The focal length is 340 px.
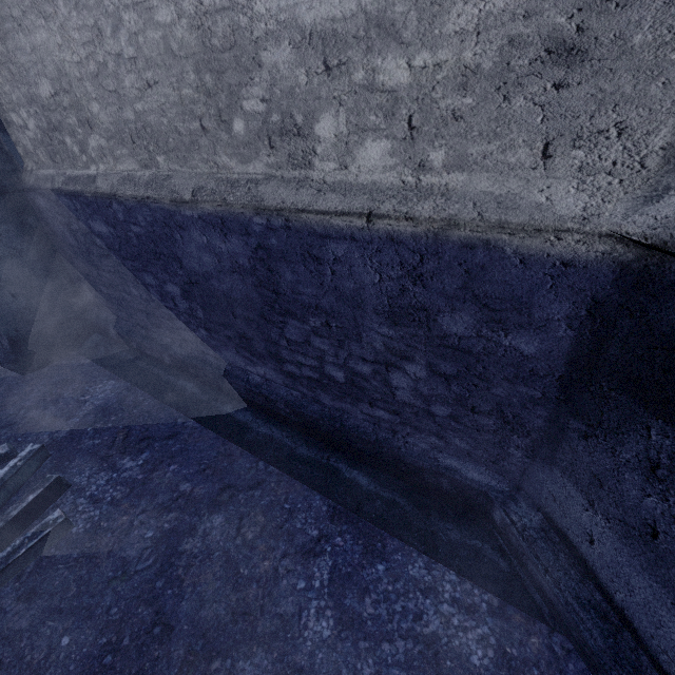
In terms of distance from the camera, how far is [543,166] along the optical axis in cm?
152

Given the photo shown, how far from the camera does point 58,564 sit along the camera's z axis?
2.76 m

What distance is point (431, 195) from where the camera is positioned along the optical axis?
1.81 metres

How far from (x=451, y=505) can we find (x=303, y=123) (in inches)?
122

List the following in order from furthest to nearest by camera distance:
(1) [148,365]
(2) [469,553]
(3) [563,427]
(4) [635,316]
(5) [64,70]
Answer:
(1) [148,365]
(5) [64,70]
(2) [469,553]
(3) [563,427]
(4) [635,316]

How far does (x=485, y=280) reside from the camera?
5.76ft

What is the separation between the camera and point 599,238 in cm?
144

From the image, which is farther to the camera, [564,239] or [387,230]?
[387,230]

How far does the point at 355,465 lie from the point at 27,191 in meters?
5.30

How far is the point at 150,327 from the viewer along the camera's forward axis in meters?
4.59

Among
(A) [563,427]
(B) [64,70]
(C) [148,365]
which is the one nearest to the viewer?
(A) [563,427]

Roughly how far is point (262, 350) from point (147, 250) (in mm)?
1594

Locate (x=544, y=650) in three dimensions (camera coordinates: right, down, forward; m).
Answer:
(1.33, 2.01, 2.17)

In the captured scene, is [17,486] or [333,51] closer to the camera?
[333,51]

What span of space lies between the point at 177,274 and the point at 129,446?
1978 mm

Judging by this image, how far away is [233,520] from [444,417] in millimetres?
2044

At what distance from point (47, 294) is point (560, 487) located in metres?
6.48

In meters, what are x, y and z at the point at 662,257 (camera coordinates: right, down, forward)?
(1.25, -0.31, 1.30)

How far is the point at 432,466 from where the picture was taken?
2809 mm

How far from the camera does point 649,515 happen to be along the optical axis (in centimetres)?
155

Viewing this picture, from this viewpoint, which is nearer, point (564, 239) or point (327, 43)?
point (564, 239)

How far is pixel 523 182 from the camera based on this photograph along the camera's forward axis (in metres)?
1.60

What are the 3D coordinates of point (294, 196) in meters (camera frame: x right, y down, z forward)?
(-0.28, -0.93, 2.23)
